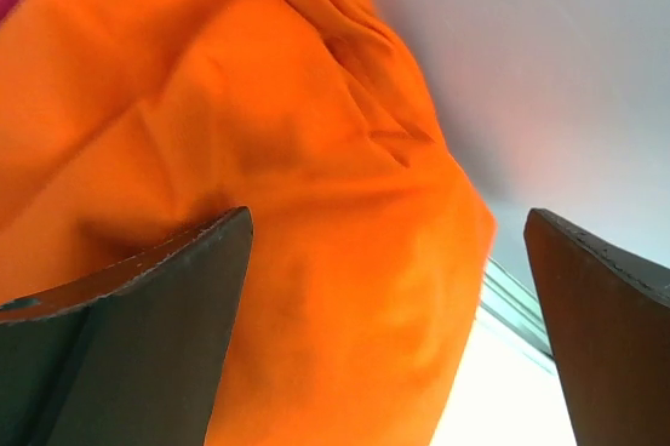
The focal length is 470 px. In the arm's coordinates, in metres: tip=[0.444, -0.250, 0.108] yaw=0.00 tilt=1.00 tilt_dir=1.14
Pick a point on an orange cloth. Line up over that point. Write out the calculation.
Orange cloth: at (199, 66)
Going straight down, the gripper lands at: (382, 214)
Offset right in the picture ≈ -0.054 m
Offset up in the picture ≈ 0.043 m
Picture right, in the arm's axes = (cos(yaw), sin(yaw)) = (cos(0.00), sin(0.00)) = (1.000, 0.000)
Picture up, in the arm's axes = (-sin(yaw), cos(yaw)) = (0.000, 1.000)
Move = offset right * picture right + offset up * picture up = -0.054 * (1.000, 0.000) + 0.043 * (0.000, 1.000) = (-0.054, 0.043) m
Target = tip + move = (0.444, -0.250) + (-0.054, 0.043) = (0.390, -0.207) m
Length of the move = sqrt((-0.054)^2 + 0.043^2) = 0.069 m
Lined up to begin with (within 0.02 m)? 0.069 >= 0.02, so no
